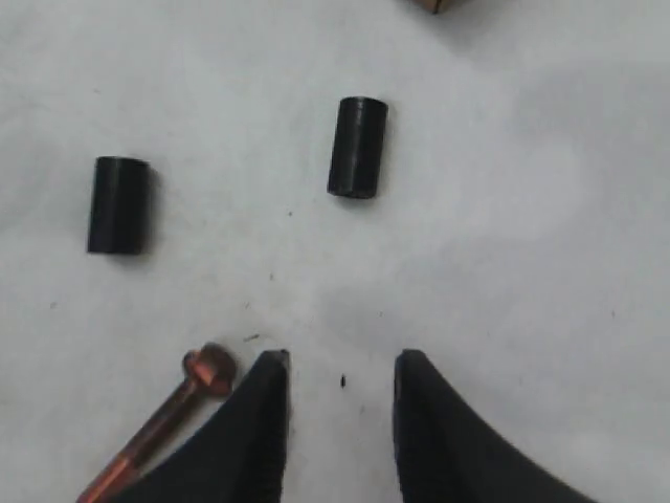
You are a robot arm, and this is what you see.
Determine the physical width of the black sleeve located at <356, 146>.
0.7 inches
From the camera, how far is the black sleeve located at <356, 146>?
7.3 inches
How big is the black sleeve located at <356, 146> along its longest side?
1.4 inches
